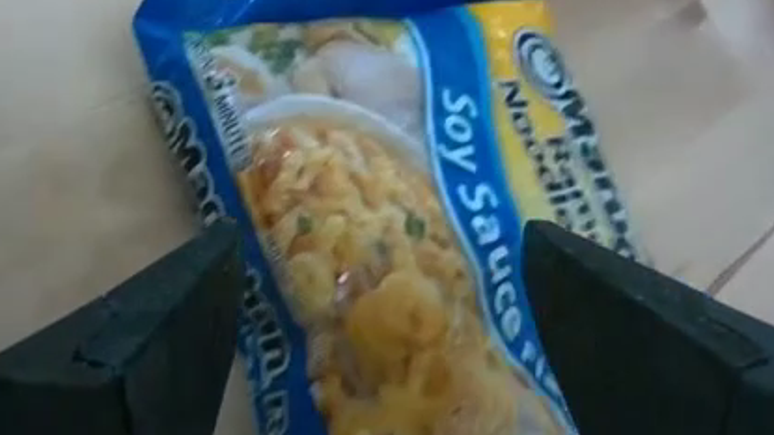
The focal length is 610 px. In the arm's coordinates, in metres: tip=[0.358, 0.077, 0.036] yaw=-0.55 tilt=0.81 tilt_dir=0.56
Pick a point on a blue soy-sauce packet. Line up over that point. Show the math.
Blue soy-sauce packet: at (381, 210)
Spot straight below the gripper: (377, 248)
Gap right in the picture ~ 0.001 m
Gap up in the picture ~ 0.008 m
Picture right, in the arm's axes = (cos(yaw), sin(yaw)) = (cos(-0.55), sin(-0.55)) = (0.853, -0.523)
Picture up, in the arm's axes = (-sin(yaw), cos(yaw)) = (0.523, 0.853)
Move = gap right * picture right + gap up * picture up = 0.001 * (0.853, -0.523) + 0.008 * (0.523, 0.853) = (0.005, 0.006) m
New position = tip + move = (0.358, 0.077) + (0.005, 0.006) = (0.363, 0.083) m
Distance to move = sqrt(0.005**2 + 0.006**2) = 0.008 m
Lined up before moving (within 0.02 m)? 0.008 < 0.02, so yes
